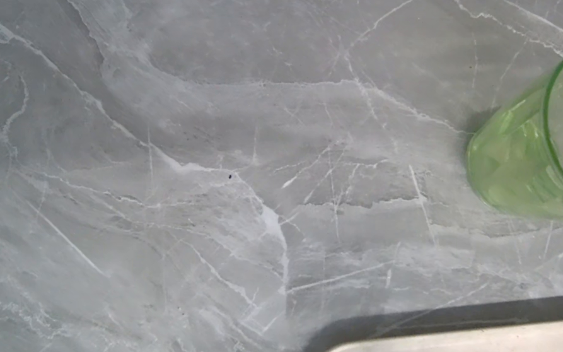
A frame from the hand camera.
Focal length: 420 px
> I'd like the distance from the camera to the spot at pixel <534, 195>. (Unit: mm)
228 mm.
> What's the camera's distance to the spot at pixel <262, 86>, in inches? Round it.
11 in.
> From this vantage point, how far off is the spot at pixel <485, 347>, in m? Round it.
0.27 m.
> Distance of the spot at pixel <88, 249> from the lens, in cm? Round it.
26 cm.
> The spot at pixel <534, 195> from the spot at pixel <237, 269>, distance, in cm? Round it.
17 cm.
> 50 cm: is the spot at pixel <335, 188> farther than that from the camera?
No.
